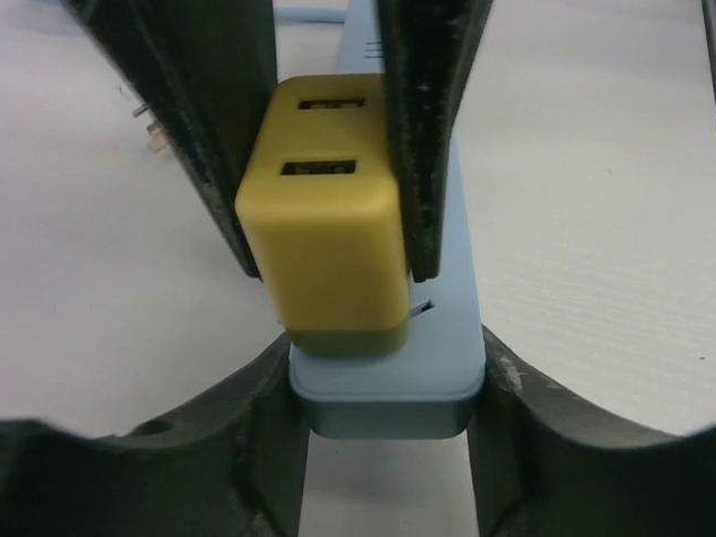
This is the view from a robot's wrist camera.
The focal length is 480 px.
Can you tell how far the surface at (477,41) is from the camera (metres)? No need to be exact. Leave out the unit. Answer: 0.06
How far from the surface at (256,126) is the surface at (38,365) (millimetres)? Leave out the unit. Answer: 151
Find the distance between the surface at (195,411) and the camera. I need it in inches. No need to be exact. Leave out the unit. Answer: 3
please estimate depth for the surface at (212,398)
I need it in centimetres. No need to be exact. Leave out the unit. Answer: 9
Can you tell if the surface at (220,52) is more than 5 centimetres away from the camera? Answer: yes
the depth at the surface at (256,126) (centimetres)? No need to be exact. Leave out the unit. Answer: 9
